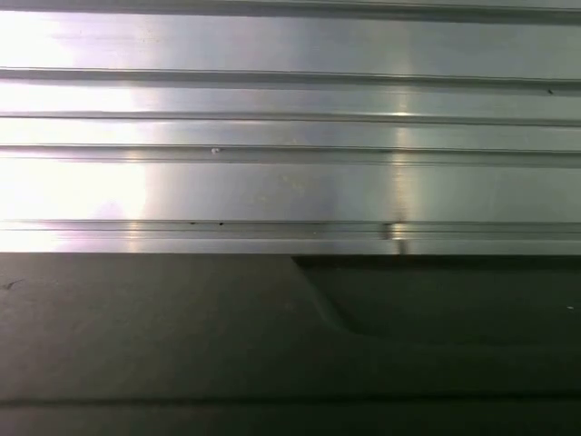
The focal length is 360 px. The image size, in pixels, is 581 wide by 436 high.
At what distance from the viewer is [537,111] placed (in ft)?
0.664

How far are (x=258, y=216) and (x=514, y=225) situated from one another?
155 mm

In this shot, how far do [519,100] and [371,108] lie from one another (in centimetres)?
8.5

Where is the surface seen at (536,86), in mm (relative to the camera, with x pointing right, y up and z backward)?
(139, 77, -200)

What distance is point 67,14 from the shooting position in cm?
18.7

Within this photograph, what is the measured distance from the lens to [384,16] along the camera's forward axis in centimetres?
19.2

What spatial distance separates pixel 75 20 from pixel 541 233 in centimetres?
29.1

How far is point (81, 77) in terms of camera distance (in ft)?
0.616

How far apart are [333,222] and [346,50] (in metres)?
0.094

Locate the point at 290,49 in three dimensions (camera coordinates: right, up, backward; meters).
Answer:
(0.000, 0.092, -0.190)

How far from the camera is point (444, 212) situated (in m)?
0.214

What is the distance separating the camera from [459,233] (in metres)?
0.215

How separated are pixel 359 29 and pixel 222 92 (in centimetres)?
8.0

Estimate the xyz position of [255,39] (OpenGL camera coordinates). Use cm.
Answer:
(-1.8, 9.7, -19.0)

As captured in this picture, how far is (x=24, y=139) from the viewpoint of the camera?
18.8 cm

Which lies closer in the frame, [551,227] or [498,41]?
[498,41]

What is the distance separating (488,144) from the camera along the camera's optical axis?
20.5 cm

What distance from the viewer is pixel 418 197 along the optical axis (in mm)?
212

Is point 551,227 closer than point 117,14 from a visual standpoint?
No

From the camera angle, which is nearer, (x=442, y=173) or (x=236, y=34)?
(x=236, y=34)

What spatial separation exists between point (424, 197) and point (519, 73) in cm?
8.5
